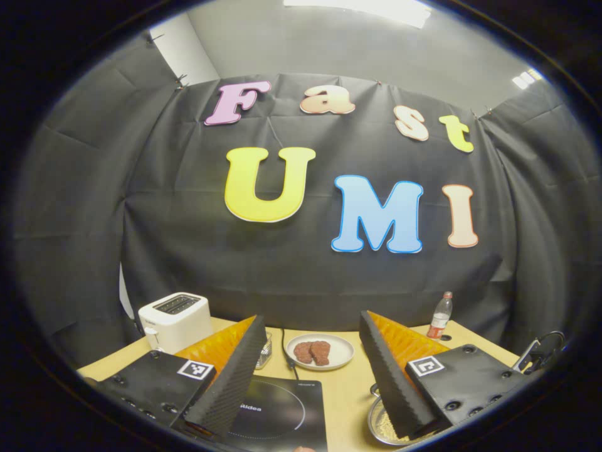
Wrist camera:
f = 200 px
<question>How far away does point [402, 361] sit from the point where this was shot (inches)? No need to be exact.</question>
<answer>about 3 inches</answer>
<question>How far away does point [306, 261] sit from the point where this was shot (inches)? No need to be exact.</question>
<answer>about 27 inches</answer>
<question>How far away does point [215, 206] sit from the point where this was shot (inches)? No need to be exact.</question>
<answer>about 28 inches</answer>
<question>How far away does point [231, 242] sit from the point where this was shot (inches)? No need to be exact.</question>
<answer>about 28 inches</answer>
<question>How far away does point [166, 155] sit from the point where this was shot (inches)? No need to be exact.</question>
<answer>about 29 inches</answer>
